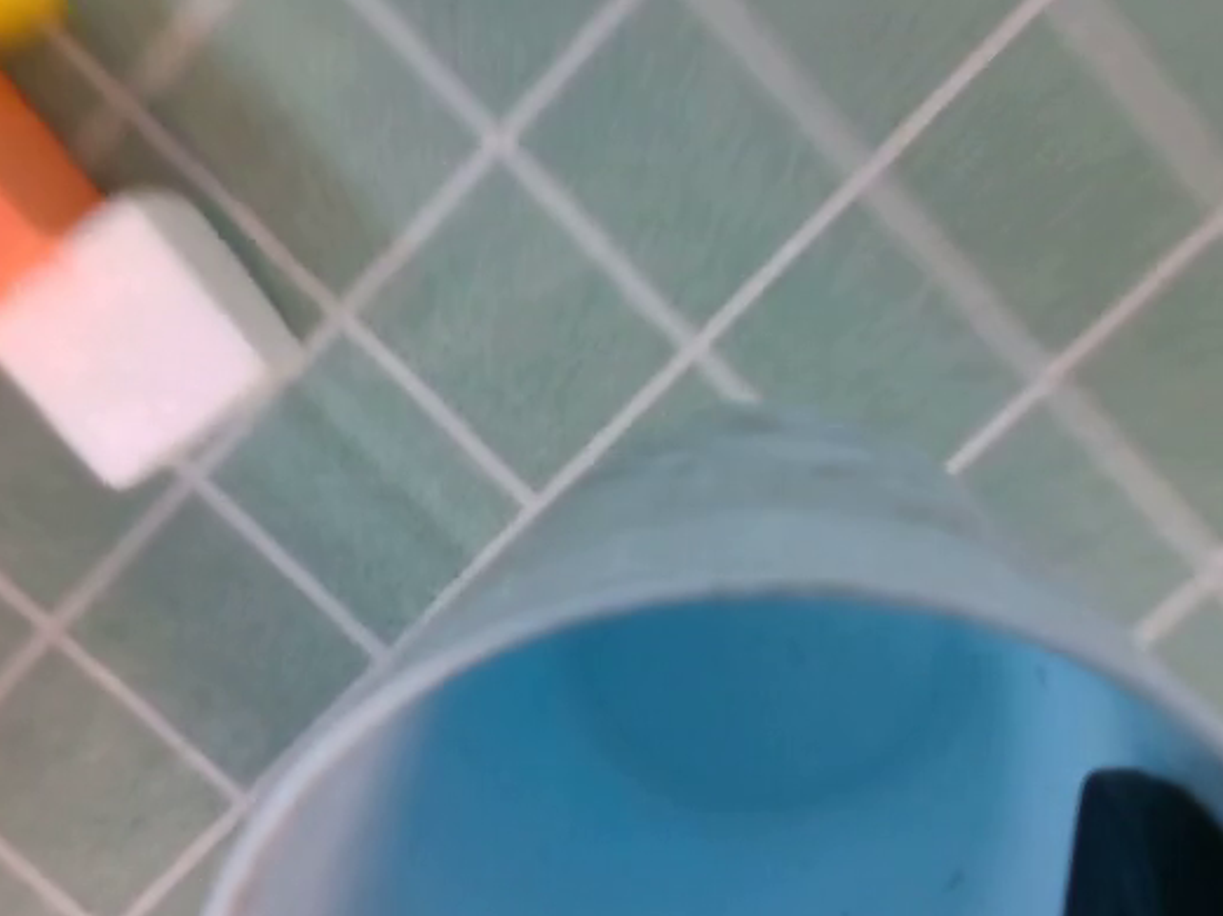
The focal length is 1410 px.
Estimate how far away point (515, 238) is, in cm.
28.3
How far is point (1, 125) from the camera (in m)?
0.260
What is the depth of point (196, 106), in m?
0.279
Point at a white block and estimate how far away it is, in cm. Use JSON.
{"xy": [144, 334], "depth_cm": 25.6}
